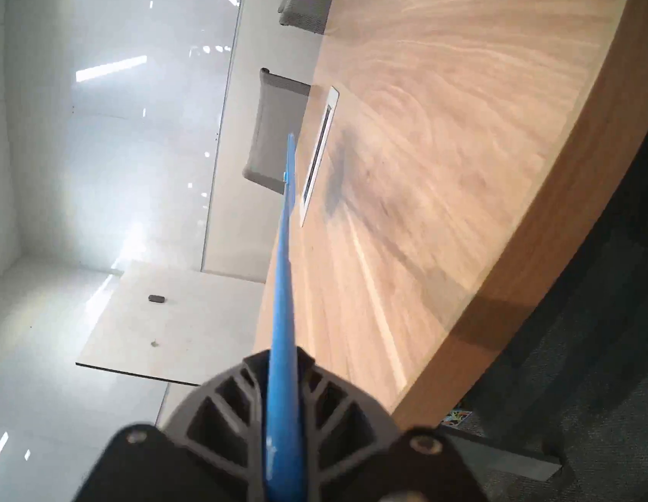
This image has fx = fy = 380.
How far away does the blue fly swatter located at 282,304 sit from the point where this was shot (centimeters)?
around 13.3 centimeters
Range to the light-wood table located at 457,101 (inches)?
around 8.2 inches
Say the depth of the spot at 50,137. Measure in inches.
around 105.8 inches
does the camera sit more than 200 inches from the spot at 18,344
no
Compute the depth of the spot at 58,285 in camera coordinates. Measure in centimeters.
around 298.1 centimeters
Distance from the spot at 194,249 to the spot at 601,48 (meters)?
around 3.468 meters
